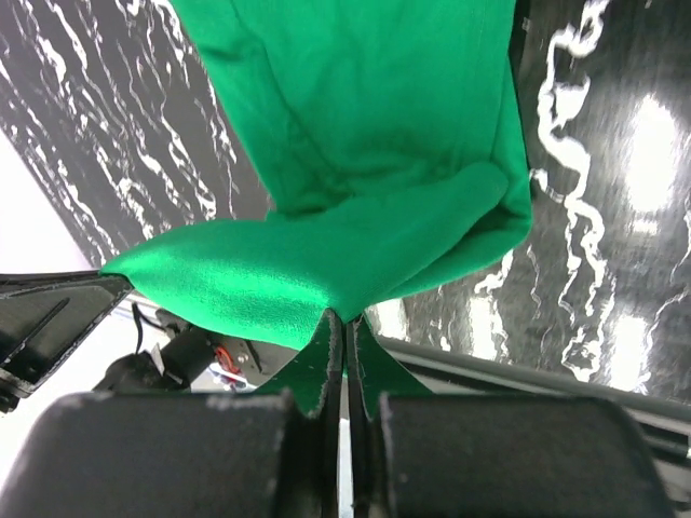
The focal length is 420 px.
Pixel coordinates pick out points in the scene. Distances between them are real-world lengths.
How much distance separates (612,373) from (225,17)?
1.169ft

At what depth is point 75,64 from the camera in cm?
41.2

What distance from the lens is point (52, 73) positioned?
44.1 cm

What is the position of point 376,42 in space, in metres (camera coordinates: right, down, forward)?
(0.015, -0.122, 0.233)

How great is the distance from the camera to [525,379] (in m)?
0.337

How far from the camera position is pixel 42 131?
523 millimetres

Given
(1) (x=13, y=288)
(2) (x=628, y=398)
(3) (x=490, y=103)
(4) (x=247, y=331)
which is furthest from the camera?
(2) (x=628, y=398)

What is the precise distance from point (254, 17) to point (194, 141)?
149 millimetres

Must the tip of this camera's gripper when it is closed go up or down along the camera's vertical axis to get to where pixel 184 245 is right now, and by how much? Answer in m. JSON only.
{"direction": "up", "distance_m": 0.030}

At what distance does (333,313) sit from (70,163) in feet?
1.793

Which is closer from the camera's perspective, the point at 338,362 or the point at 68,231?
the point at 338,362

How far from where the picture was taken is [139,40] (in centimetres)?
34.7

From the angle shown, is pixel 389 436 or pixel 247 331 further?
pixel 247 331

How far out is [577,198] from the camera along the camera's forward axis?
0.237 metres

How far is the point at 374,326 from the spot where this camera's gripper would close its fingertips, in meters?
0.253

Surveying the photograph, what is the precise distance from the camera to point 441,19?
0.691 ft

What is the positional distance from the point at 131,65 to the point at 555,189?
36.2 cm

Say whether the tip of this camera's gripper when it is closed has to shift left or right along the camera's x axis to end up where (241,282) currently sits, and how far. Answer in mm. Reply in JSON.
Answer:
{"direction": "left", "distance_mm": 49}

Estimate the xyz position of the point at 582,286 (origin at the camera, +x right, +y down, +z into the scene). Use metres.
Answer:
(0.147, 0.014, 0.266)

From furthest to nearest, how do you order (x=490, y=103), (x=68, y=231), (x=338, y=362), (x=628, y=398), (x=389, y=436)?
(x=68, y=231) > (x=628, y=398) > (x=490, y=103) > (x=338, y=362) > (x=389, y=436)

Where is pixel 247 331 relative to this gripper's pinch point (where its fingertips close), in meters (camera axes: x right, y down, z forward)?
(-0.047, 0.014, 0.055)

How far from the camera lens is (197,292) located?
0.221 m

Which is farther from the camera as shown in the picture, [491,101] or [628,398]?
[628,398]

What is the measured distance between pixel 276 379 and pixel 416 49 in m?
0.202

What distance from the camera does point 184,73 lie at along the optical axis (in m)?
0.342

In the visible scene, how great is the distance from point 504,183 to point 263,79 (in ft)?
0.566

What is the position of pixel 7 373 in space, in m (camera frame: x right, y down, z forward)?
(-0.194, 0.063, 0.237)
